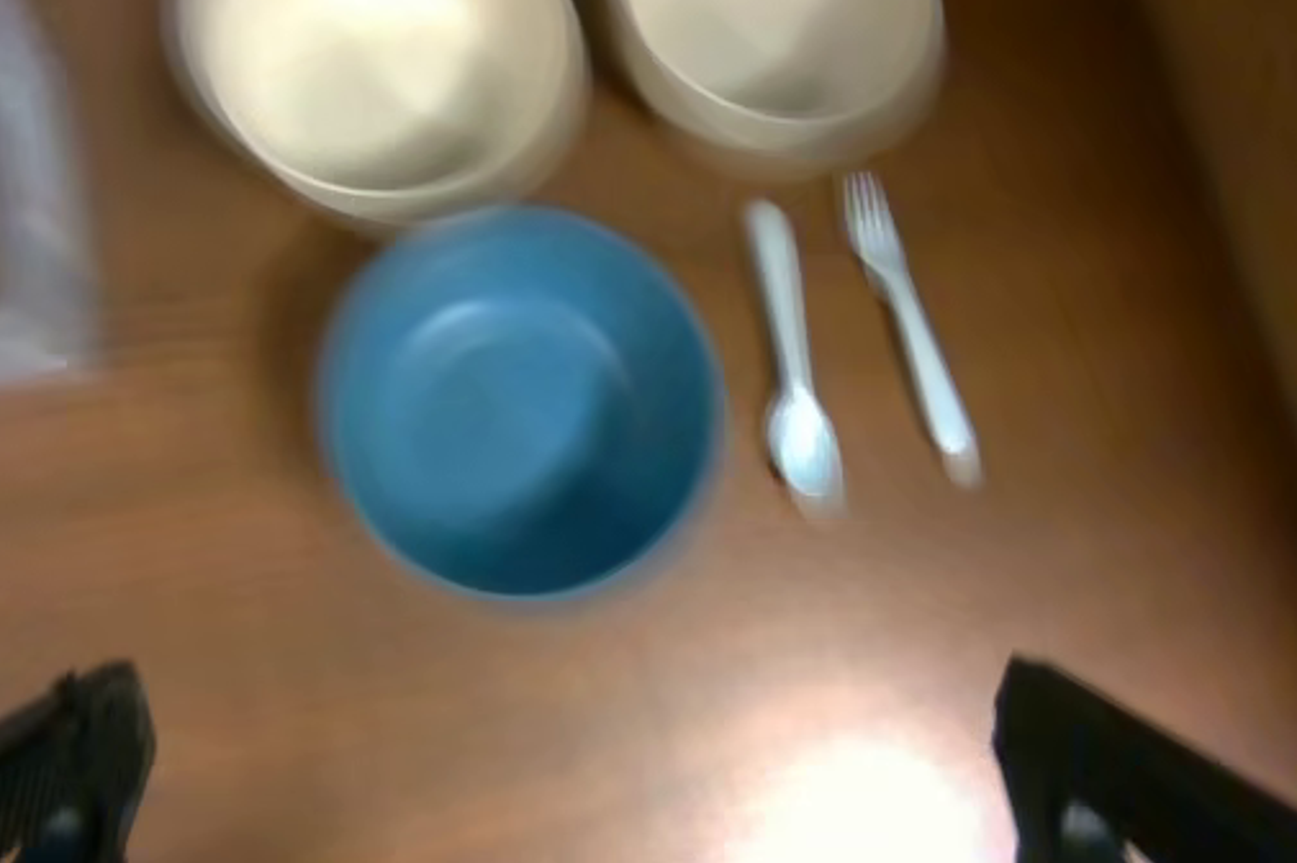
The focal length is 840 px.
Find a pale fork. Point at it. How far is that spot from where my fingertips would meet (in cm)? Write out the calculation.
Where the fingertips would meet: at (550, 709), depth ≈ 9.5 cm
Pale fork: at (871, 227), depth ≈ 46.8 cm
Ahead = object depth - fingertip depth = 46.8 - 9.5 = 37.3 cm
Right of the fingertips ≈ 18.0 cm
Down from the fingertips ≈ -13.4 cm
Total distance = sqrt(ahead^2 + right^2 + down^2) = sqrt(37.3^2 + 18.0^2 + (-13.4)^2) = 43.5 cm
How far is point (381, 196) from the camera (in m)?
0.365
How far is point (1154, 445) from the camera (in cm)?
47.1
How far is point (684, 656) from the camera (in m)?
0.408
